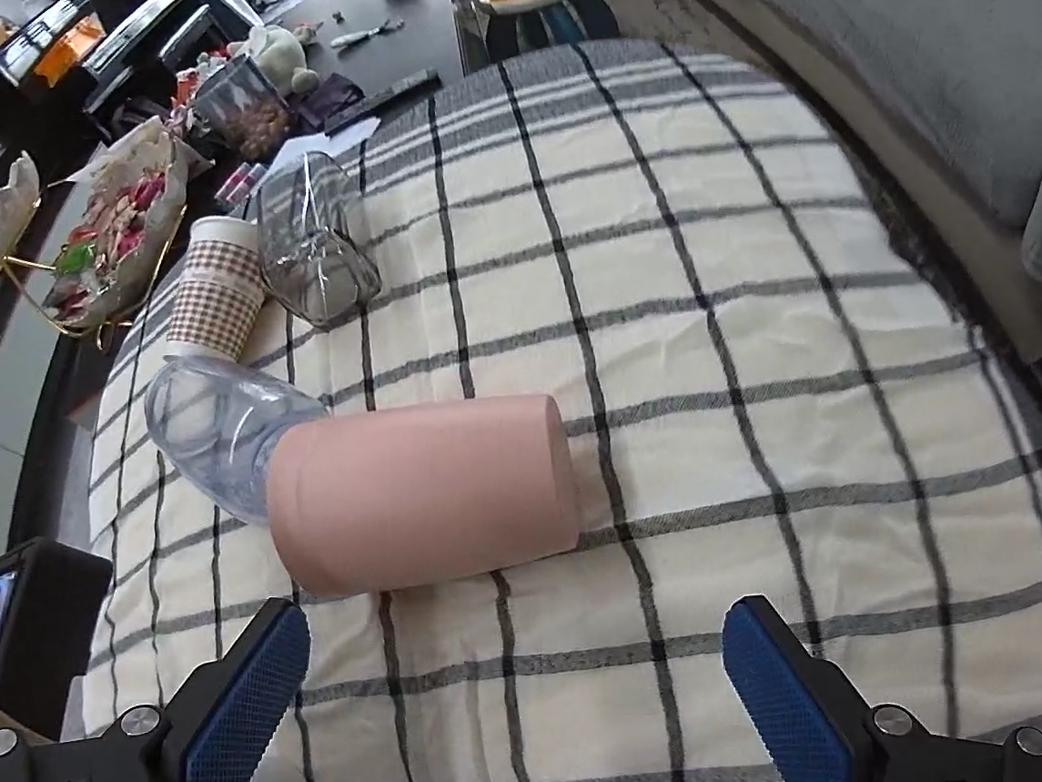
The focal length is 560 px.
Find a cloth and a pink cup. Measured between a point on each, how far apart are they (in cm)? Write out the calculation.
Cloth: pixel (635, 233), depth ≈ 26.6 cm
Pink cup: pixel (463, 487), depth ≈ 18.0 cm
Gap across the image ≈ 14.5 cm
Depth gap = 26.6 - 18.0 = 8.6 cm
Straight-line distance = √(gap across the image² + depth gap²) = √(14.5² + 8.6²) = 16.9 cm
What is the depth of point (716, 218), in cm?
25.2
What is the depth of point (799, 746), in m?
0.074
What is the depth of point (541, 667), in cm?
20.6
